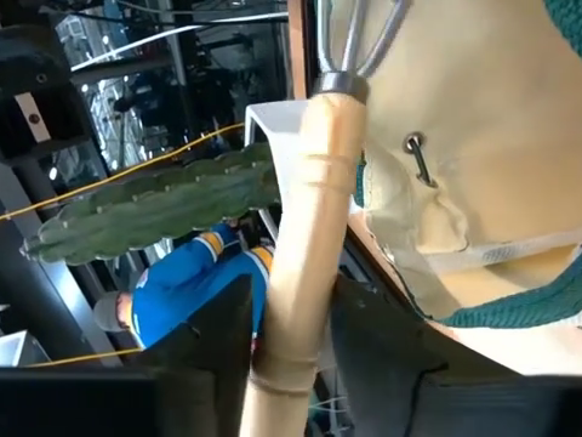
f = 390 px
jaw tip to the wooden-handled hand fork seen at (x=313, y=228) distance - 2.4 centimetres
